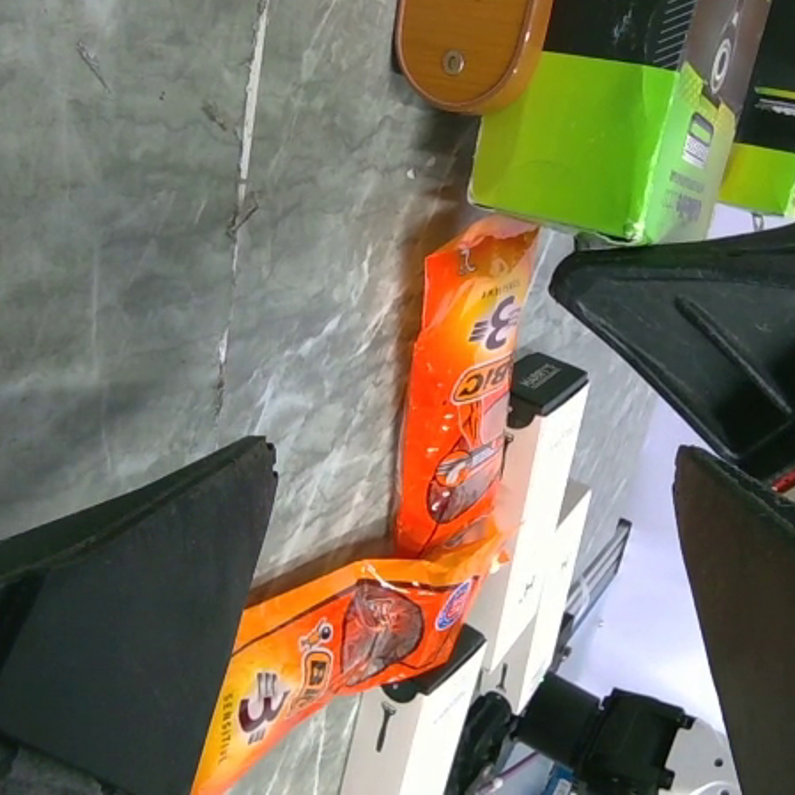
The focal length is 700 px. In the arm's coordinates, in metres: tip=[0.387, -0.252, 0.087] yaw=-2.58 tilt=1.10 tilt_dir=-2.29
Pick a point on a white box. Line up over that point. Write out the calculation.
White box: pixel (409, 723)
Going straight down, the gripper lands at: (222, 360)
Gap right in the image ≈ 0.027 m
Gap up in the image ≈ -0.210 m
Image right, in the arm's axes = (cos(yaw), sin(yaw)) = (cos(-2.58), sin(-2.58)) = (-0.846, -0.533)
Image up, in the arm's axes = (-sin(yaw), cos(yaw)) = (0.533, -0.846)
Move = gap right × image right + gap up × image up = 0.027 × (-0.846, -0.533) + (-0.210) × (0.533, -0.846) = (-0.135, 0.163) m
Goal = tip + move = (0.387, -0.252) + (-0.135, 0.163) = (0.252, -0.089) m
Length of the move = √((-0.135)² + 0.163²) = 0.212 m
Lined up before the move (within 0.02 m)? 0.212 ≥ 0.02, so no
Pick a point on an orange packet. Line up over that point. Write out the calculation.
Orange packet: pixel (477, 280)
Going straight down, the gripper lands at: (222, 360)
Gap right in the image ≈ 0.092 m
Gap up in the image ≈ -0.014 m (measured in the arm's xy plane; from this camera angle, the point appears above the landing spot)
Image right, in the arm's axes = (cos(yaw), sin(yaw)) = (cos(-2.58), sin(-2.58)) = (-0.846, -0.533)
Image up, in the arm's axes = (-sin(yaw), cos(yaw)) = (0.533, -0.846)
Move = gap right × image right + gap up × image up = 0.092 × (-0.846, -0.533) + (-0.014) × (0.533, -0.846) = (-0.085, -0.037) m
Goal = tip + move = (0.387, -0.252) + (-0.085, -0.037) = (0.302, -0.289) m
Length of the move = √((-0.085)² + (-0.037)²) = 0.093 m
Lined up before the move (within 0.02 m)? 0.093 ≥ 0.02, so no
